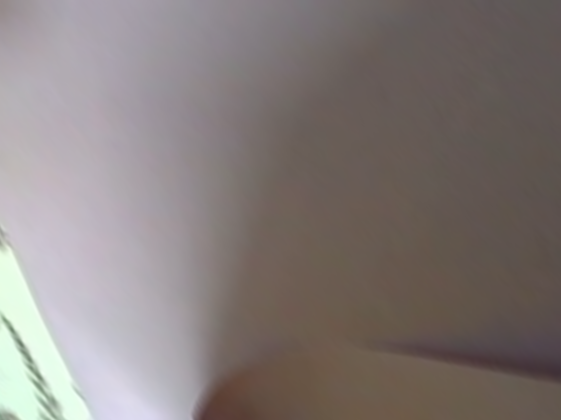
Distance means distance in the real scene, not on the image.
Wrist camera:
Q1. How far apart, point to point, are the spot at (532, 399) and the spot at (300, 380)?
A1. 0.024 metres

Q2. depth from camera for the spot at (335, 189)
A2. 0.069 metres

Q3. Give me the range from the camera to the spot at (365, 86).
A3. 0.062 metres

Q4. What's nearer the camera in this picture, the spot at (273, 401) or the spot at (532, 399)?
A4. the spot at (532, 399)

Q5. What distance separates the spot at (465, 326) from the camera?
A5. 0.068 metres

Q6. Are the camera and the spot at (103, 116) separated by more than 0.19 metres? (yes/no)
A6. no

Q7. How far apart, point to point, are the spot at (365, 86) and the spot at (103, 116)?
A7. 0.033 metres

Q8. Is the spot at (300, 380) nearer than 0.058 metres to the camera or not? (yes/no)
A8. no

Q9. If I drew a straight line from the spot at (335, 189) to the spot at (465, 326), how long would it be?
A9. 0.015 metres

